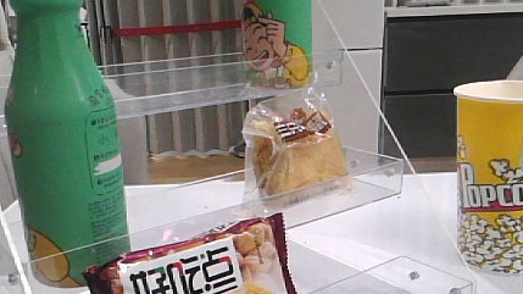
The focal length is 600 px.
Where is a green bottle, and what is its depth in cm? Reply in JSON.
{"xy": [61, 123], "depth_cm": 34.9}
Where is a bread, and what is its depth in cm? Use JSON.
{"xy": [295, 154], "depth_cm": 48.3}
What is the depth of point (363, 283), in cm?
59.1
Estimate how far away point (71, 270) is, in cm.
37.4
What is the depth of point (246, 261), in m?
0.396
